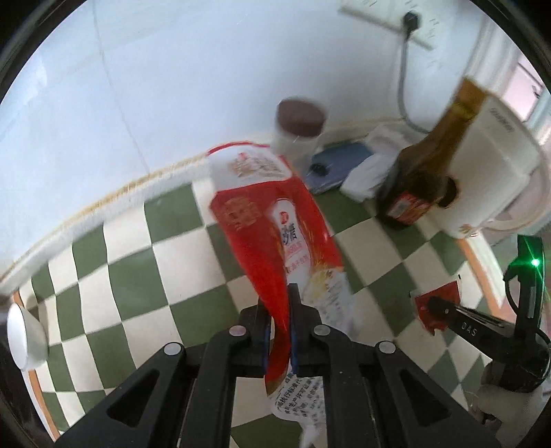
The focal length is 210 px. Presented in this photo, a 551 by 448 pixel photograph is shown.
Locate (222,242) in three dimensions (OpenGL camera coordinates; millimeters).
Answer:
(-68, -11, -254)

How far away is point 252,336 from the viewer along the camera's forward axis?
0.08m

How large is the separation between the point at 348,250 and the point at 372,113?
0.918ft

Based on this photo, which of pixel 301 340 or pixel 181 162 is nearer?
pixel 301 340

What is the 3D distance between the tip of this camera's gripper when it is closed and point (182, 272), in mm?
150

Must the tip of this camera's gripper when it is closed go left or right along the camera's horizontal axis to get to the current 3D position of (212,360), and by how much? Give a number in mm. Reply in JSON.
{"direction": "left", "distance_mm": 22}

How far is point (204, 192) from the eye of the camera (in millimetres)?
281

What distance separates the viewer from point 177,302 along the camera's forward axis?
8.37 inches

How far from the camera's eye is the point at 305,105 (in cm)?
19.9

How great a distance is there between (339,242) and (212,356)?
0.23 m

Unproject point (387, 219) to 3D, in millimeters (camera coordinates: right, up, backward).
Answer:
(157, 20, -274)

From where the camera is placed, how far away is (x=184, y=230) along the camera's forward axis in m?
0.25

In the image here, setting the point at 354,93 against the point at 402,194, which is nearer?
the point at 402,194

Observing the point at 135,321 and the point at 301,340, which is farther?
the point at 135,321

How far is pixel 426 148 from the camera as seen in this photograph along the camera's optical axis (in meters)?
0.19

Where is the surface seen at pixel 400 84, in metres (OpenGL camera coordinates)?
(0.234, 0.285, -0.280)

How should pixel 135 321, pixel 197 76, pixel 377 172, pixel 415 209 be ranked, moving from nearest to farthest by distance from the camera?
pixel 197 76
pixel 135 321
pixel 415 209
pixel 377 172

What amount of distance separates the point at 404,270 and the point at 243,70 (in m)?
0.32

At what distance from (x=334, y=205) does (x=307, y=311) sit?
0.736 ft

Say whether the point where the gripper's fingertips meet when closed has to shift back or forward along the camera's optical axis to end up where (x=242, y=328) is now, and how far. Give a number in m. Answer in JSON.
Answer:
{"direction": "back", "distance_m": 0.051}

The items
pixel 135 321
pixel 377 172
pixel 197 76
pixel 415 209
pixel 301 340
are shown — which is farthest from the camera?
pixel 377 172

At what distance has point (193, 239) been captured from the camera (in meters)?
0.25

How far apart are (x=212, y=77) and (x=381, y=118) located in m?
0.34

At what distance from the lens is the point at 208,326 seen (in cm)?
20.6

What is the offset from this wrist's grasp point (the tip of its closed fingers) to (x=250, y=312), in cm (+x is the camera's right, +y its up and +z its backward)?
(-1.3, -0.3, 3.5)

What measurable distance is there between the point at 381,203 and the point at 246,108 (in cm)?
22.4

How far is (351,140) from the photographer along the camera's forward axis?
0.36 m
